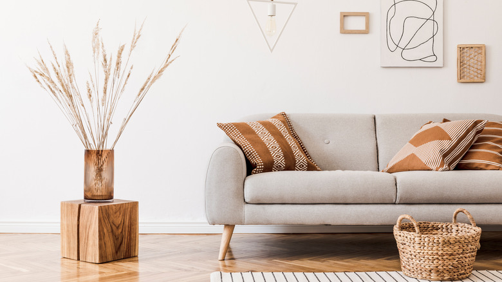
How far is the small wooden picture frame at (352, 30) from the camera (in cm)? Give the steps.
Opposite edges: (339, 22), (369, 22)
Actual size ≈ 22.1 cm
Size in the image = 369 - 339 = 30 px
Focal length ≈ 490 px
Depth = focal length * actual size / size in the image = 490 * 22.1 / 30 = 361.0 cm
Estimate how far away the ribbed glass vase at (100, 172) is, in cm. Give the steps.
Opposite edges: (98, 149), (98, 201)
Actual size ≈ 28.6 cm
Size in the image = 201 - 149 = 52 px
Depth = focal length * actual size / size in the image = 490 * 28.6 / 52 = 269.5 cm
